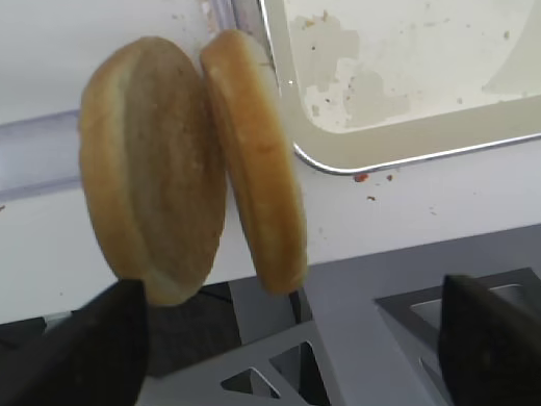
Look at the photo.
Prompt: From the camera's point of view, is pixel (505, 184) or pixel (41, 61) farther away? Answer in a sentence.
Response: For pixel (41, 61) versus pixel (505, 184), the deeper object is pixel (505, 184).

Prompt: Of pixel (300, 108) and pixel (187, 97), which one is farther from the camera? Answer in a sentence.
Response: Comparing how far pixel (187, 97) and pixel (300, 108) are from the camera, the farther is pixel (300, 108).

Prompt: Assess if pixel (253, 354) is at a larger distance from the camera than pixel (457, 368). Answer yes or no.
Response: yes

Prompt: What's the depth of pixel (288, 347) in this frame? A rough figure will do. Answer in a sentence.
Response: From the viewpoint of this photo, pixel (288, 347) is 44 centimeters away.

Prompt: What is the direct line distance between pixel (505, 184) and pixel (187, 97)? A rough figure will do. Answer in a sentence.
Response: The actual distance between pixel (505, 184) and pixel (187, 97) is close to 16 centimeters.

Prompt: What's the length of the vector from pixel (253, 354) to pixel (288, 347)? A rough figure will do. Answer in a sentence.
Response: The Euclidean distance from pixel (253, 354) to pixel (288, 347) measures 6 centimeters.

